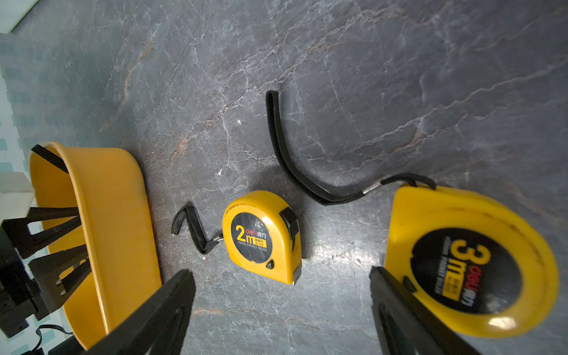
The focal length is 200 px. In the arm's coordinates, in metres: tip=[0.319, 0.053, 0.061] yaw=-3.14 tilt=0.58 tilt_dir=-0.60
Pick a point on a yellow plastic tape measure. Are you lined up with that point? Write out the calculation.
Yellow plastic tape measure: pixel (261, 230)
Going straight down, the gripper lands at: (318, 236)
Offset right in the picture: about -0.031 m
Offset up in the picture: about 0.009 m
Picture right, in the arm's axes = (cos(yaw), sin(yaw)) = (cos(-3.14), sin(-3.14)) = (-1.000, -0.002)
Picture up, in the arm's axes = (-sin(yaw), cos(yaw)) = (0.002, -1.000)
Move = offset right * picture right + offset up * picture up = -0.031 * (-1.000, -0.002) + 0.009 * (0.002, -1.000) = (0.031, -0.009) m
Goal = tip + move = (0.319, 0.053) + (0.031, -0.009) = (0.350, 0.044) m
Length of the move = sqrt(0.031^2 + (-0.009)^2) = 0.032 m
Lined up (within 0.02 m)? 0.032 >= 0.02, so no
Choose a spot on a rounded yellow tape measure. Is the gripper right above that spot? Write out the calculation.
Rounded yellow tape measure: pixel (474, 259)
Going straight down, the gripper lands at: (318, 236)
Offset right in the picture: about 0.074 m
Offset up in the picture: about 0.020 m (measured in the arm's xy plane; from this camera angle, the point appears below the landing spot)
Picture right, in the arm's axes = (cos(yaw), sin(yaw)) = (cos(-3.14), sin(-3.14)) = (-1.000, -0.002)
Picture up, in the arm's axes = (-sin(yaw), cos(yaw)) = (0.002, -1.000)
Move = offset right * picture right + offset up * picture up = 0.074 * (-1.000, -0.002) + 0.020 * (0.002, -1.000) = (-0.074, -0.020) m
Goal = tip + move = (0.319, 0.053) + (-0.074, -0.020) = (0.245, 0.033) m
Length of the move = sqrt((-0.074)^2 + (-0.020)^2) = 0.077 m
Lined up (within 0.02 m)? 0.077 >= 0.02, so no
